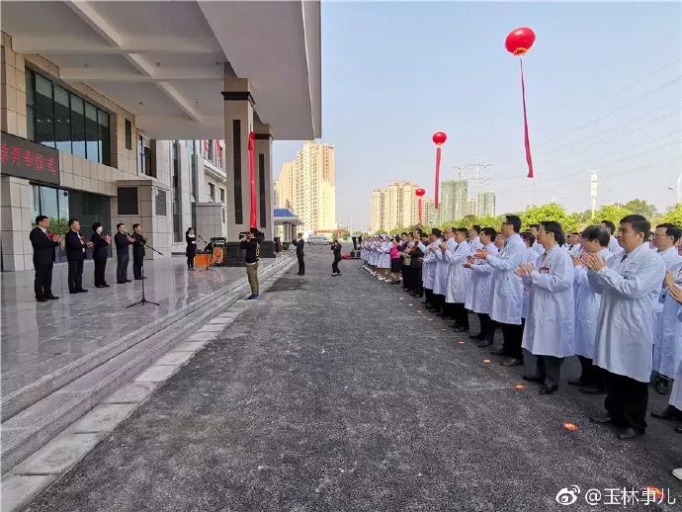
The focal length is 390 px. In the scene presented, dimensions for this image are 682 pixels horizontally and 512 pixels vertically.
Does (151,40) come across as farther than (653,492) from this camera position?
Yes

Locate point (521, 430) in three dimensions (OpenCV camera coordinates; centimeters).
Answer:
(147, 142, 321)

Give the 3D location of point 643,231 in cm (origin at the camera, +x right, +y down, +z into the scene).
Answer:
(253, -20, 329)

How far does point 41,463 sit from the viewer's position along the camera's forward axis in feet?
8.91

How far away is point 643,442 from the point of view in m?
3.09

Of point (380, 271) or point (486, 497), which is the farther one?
point (380, 271)

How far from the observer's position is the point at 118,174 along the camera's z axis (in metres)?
18.7

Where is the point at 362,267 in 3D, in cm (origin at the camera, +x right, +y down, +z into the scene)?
(114, 61, 2106)

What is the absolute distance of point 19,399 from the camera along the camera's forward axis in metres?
3.20

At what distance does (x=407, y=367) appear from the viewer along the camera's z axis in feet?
15.6

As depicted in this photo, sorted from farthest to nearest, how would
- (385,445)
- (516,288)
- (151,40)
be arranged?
(151,40)
(516,288)
(385,445)

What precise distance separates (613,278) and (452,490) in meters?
2.10

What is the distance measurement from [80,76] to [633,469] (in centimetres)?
1886

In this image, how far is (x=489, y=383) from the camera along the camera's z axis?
4.30 meters

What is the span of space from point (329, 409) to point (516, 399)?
6.07 feet

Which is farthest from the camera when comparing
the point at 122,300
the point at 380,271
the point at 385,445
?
the point at 380,271

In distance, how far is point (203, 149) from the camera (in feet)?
113

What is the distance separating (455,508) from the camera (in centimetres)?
227

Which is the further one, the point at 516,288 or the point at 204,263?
the point at 204,263

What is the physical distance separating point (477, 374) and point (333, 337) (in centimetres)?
229

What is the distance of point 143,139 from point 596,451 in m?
24.9

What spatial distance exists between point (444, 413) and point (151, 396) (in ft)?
9.19

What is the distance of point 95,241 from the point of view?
9.86 meters
